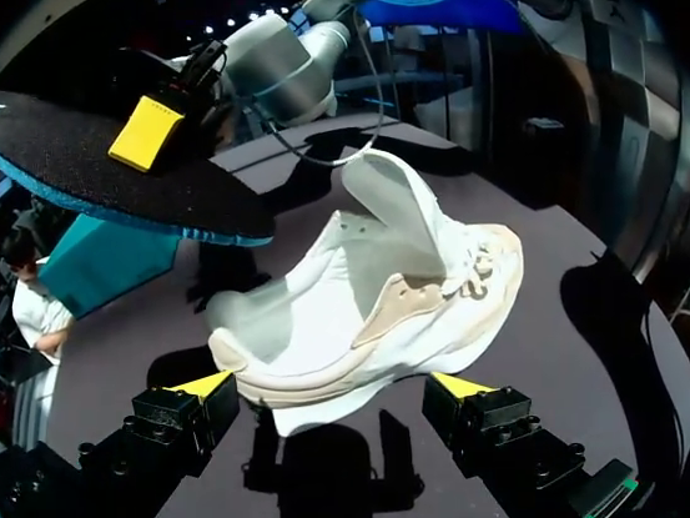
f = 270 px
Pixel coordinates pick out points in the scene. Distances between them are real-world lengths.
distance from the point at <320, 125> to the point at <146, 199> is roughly 886 mm
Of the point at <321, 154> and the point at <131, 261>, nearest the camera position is the point at <131, 261>.
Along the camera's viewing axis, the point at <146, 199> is 72 mm out.
